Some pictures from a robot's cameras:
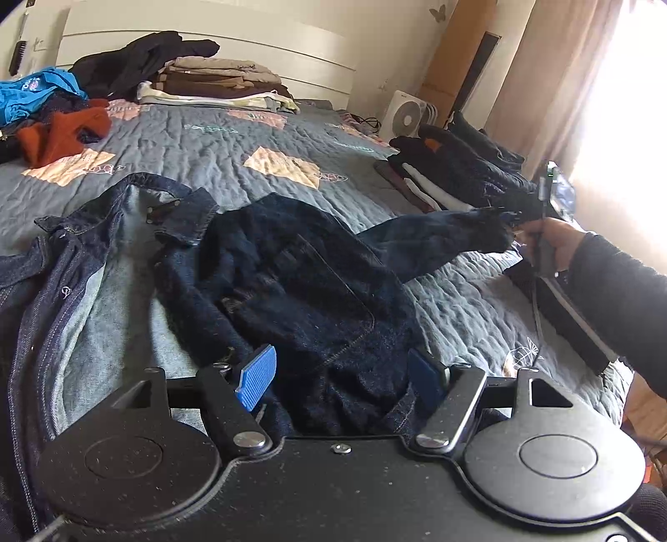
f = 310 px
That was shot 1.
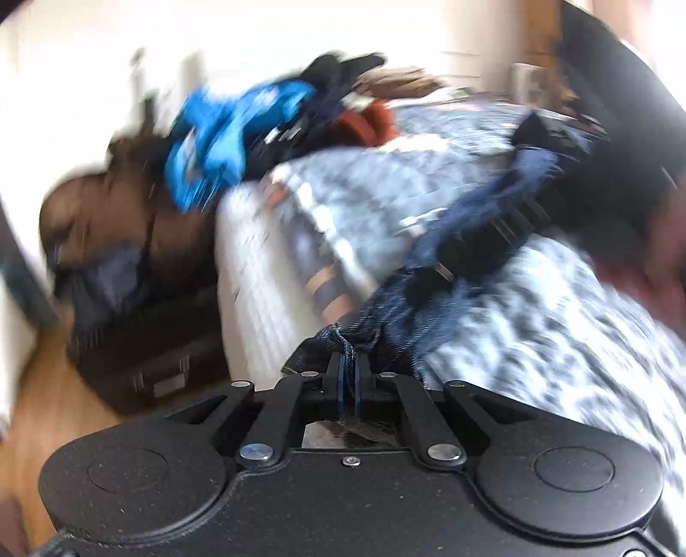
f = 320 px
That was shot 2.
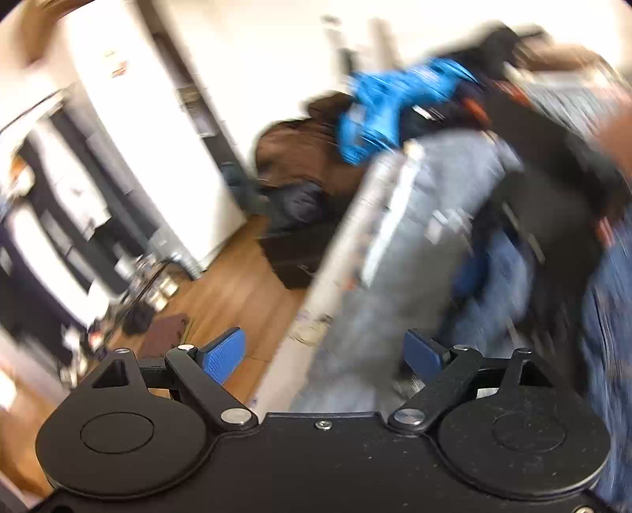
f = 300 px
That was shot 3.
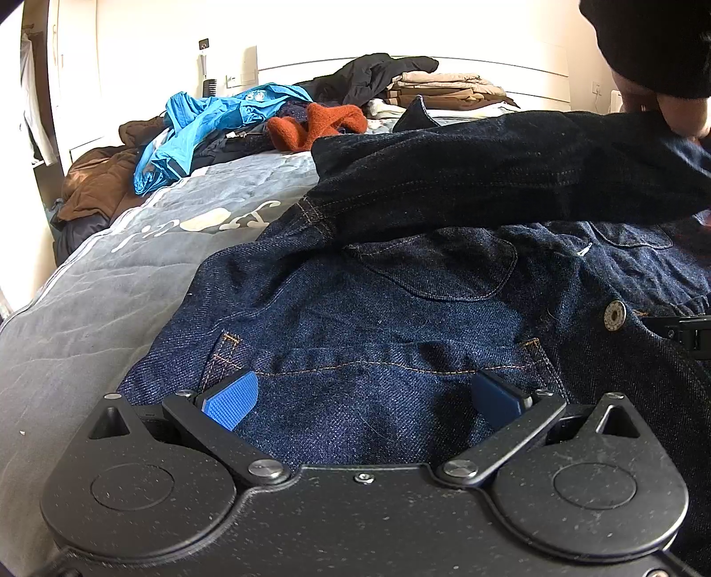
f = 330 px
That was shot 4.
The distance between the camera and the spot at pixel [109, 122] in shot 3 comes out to 102cm.
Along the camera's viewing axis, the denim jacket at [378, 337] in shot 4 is 17cm out.
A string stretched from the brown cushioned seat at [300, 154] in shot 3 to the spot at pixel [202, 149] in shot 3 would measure 82cm.
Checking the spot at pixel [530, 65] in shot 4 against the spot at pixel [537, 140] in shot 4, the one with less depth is the spot at pixel [537, 140] in shot 4.
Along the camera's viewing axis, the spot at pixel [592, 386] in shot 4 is 13cm out.
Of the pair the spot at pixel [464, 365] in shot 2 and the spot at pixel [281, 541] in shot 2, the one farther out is the spot at pixel [464, 365] in shot 2.
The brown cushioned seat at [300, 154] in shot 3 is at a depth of 95cm.
